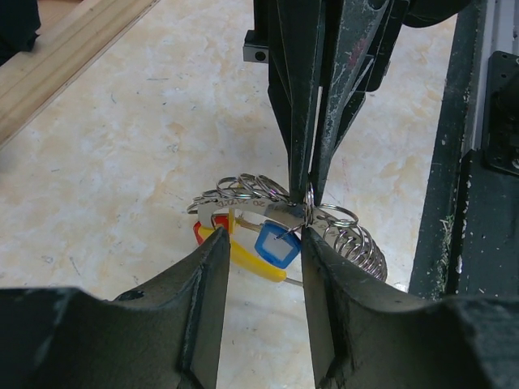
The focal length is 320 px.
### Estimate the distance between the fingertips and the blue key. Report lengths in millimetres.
About 13mm straight-line.

